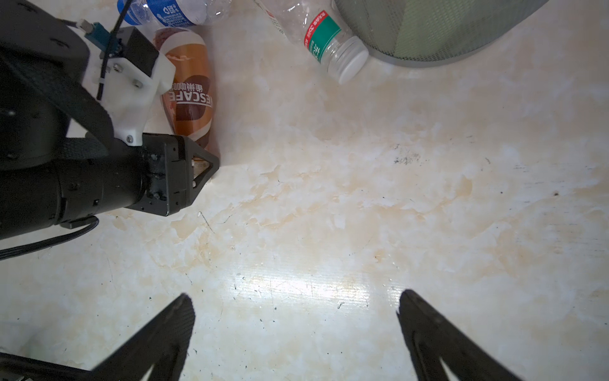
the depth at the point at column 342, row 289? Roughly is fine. 25 cm
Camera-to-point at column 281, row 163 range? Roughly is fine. 27 cm
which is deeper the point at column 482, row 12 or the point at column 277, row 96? The point at column 277, row 96
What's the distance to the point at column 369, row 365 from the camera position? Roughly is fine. 25 cm
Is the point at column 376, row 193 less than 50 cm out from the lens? Yes
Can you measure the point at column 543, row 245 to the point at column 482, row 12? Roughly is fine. 22 cm
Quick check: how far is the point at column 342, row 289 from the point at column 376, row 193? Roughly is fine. 11 cm
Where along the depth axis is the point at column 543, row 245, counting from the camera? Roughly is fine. 21 cm
